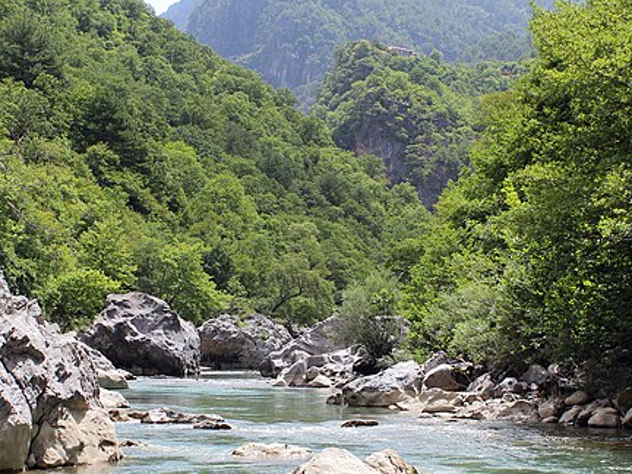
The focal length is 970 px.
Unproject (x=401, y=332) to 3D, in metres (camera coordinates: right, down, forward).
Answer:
(4.44, 4.99, 50.30)

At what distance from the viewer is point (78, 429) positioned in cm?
1600

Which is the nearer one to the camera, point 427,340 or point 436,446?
point 436,446

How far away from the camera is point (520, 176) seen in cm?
3747

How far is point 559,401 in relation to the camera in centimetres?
2765

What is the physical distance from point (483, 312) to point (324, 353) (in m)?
21.5

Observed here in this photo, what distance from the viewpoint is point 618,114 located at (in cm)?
2460

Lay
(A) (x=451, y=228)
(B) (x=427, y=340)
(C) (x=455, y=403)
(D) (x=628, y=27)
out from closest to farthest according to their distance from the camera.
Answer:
1. (D) (x=628, y=27)
2. (C) (x=455, y=403)
3. (B) (x=427, y=340)
4. (A) (x=451, y=228)

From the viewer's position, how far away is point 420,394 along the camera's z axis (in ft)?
113

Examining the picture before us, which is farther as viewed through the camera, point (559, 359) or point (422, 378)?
point (422, 378)

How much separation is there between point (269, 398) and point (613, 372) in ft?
46.4

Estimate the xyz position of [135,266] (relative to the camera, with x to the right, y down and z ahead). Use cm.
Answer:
(-1285, 214, 6827)

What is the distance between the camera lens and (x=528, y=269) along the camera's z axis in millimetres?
31686

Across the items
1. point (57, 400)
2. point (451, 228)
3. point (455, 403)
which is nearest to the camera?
point (57, 400)

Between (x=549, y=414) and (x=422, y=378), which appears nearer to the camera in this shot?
(x=549, y=414)

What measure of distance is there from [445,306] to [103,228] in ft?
106

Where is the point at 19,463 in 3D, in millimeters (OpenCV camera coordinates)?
(-4510, 3441, 14432)

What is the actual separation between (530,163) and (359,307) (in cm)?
1200

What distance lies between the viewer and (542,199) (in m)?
26.8

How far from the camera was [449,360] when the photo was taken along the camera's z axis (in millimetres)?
38563

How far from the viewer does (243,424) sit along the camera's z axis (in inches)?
966

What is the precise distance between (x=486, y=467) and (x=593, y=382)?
1163cm

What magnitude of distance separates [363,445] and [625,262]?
31.7 ft
